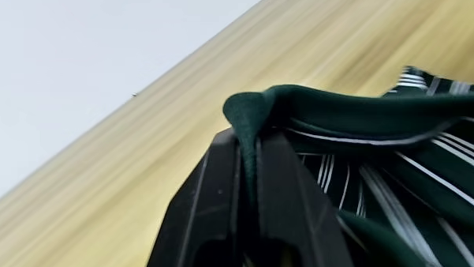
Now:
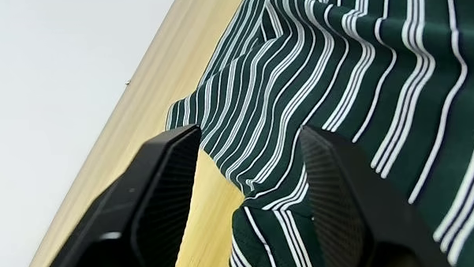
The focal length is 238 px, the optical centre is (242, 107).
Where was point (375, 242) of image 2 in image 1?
on the gripper
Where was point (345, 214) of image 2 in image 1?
on the gripper
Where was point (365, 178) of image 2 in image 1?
on the gripper
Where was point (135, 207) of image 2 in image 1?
on the gripper
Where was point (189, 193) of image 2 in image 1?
on the gripper
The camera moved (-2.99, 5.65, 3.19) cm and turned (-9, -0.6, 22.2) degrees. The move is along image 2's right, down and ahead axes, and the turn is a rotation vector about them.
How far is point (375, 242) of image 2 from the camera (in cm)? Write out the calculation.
Match in image 1: it moves with the camera, so can't triangulate
Depth by eye ≈ 4.8 cm
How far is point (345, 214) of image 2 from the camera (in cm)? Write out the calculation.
Match in image 1: it moves with the camera, so can't triangulate
Depth by eye ≈ 6.0 cm
